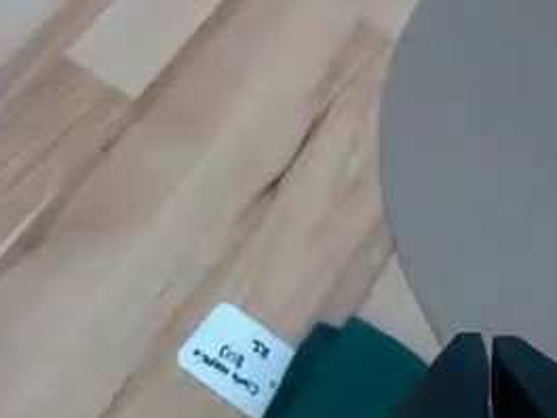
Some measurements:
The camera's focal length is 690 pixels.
Does the camera see the surface at x=161, y=108 at a greater distance than the surface at x=81, y=395? yes
Compare the depth of the surface at x=207, y=85 and the surface at x=163, y=378; which is closer to the camera? the surface at x=163, y=378
The surface at x=207, y=85 is how far from the surface at x=161, y=108? No need to be exact. ~1 inch
How far away does the surface at x=74, y=226 sit from the point where this was shot? No need to be exact. ~14 inches
Estimate the camera's range to the surface at x=22, y=222. No need to be exact. ~14 inches
What is the direct line distance between the surface at x=22, y=222 and the surface at x=163, y=378? No need to be exact. ~4 inches
